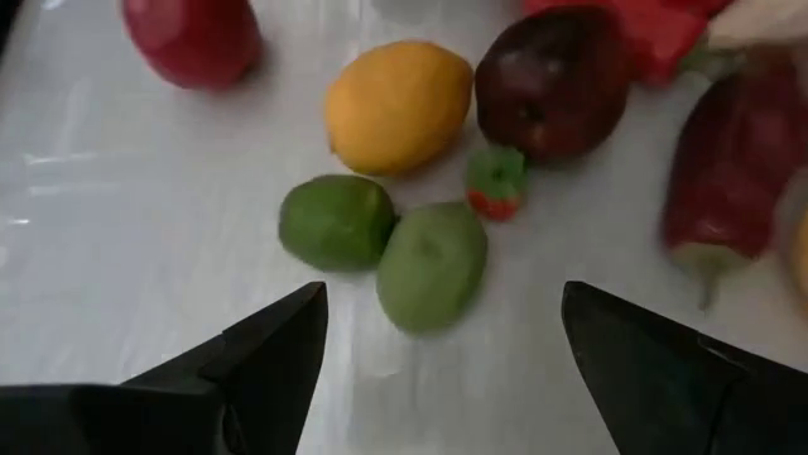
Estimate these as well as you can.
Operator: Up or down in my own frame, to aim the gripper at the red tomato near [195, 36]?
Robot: For pointing at the red tomato near [195, 36], the required vertical shift in the gripper's frame is up.
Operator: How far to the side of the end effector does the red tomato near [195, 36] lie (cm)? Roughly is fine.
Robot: Roughly 12 cm to the left for the red tomato near [195, 36].
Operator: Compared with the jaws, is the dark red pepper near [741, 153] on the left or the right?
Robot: Pretty sure it's right.
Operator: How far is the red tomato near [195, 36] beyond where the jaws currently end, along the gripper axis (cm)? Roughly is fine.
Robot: About 14 cm along the axis.
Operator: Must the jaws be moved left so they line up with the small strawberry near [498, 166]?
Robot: no
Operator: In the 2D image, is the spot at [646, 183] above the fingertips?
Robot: Yes.
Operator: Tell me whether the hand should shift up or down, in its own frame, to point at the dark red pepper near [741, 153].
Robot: For pointing at the dark red pepper near [741, 153], the required vertical shift in the gripper's frame is up.
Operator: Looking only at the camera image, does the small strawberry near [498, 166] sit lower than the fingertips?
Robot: No.
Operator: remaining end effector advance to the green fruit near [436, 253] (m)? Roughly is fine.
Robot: 0.05 m or so.
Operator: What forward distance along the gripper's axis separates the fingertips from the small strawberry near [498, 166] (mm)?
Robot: Approximately 85 mm.
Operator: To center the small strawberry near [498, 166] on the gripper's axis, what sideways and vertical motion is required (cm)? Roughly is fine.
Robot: In gripper coordinates, pointing the fingers straight at the small strawberry near [498, 166] calls for a shift of 3 cm to the right and 2 cm up.
